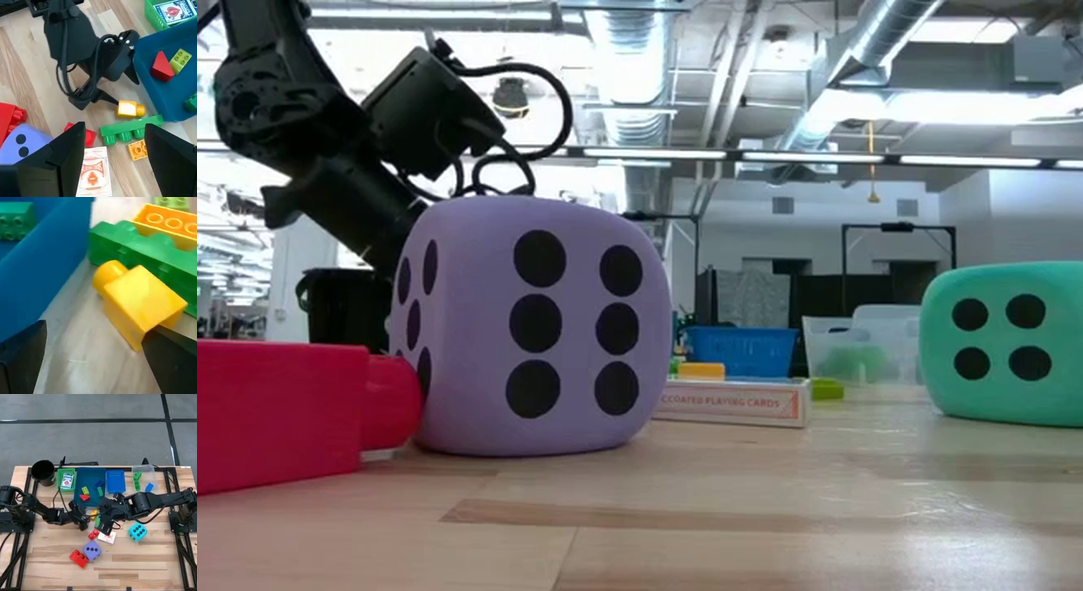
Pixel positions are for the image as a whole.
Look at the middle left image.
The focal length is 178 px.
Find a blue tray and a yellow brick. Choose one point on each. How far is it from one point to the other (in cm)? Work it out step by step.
Blue tray: pixel (34, 279), depth: about 10.8 cm
Yellow brick: pixel (141, 303), depth: about 9.9 cm
Gap in the image plane: about 6.4 cm
Depth gap = 10.8 - 9.9 = 0.9 cm
Distance = sqrt(gap in the image plane^2 + depth gap^2) = sqrt(6.4^2 + 0.9^2) = 6.5 cm
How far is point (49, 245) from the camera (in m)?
0.108
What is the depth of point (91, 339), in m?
0.123
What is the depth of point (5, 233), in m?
0.184
